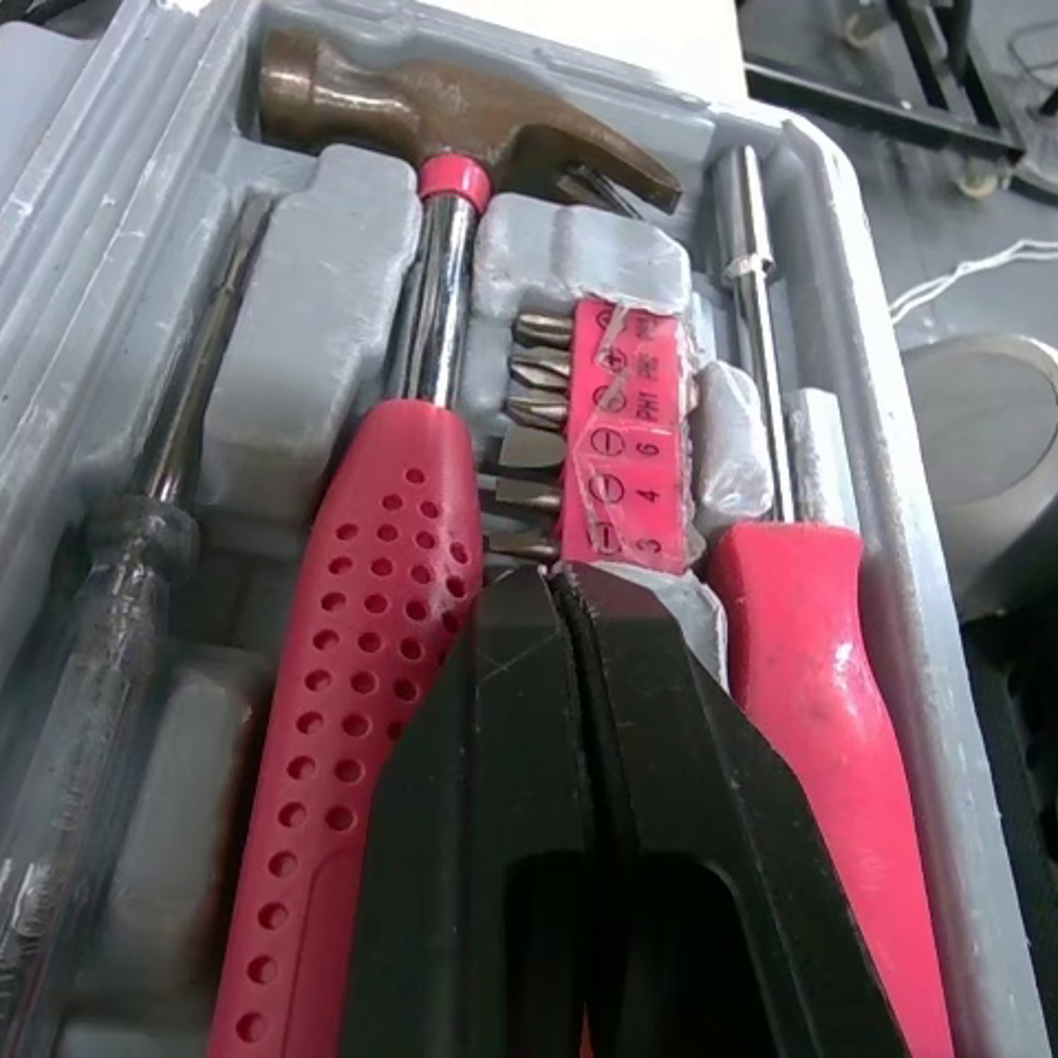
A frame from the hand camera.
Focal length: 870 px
How wide is the bit holder near [616, 433] from the gripper's point of view? Answer in centimetres. 1.7
what is distance between the hammer near [426, 100] and the bit holder near [616, 433]
Answer in centimetres. 7.0
